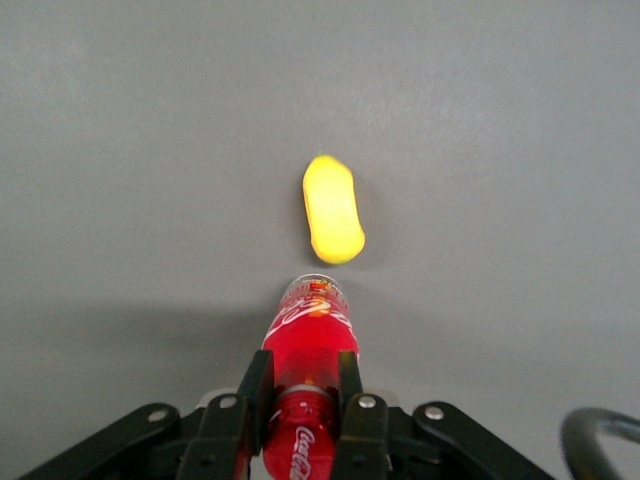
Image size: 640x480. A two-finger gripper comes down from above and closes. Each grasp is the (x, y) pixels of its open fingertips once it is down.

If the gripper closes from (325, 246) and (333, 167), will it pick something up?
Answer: No

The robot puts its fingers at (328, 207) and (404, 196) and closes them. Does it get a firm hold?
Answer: No

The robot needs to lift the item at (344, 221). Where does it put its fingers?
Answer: [[294, 216], [365, 205]]

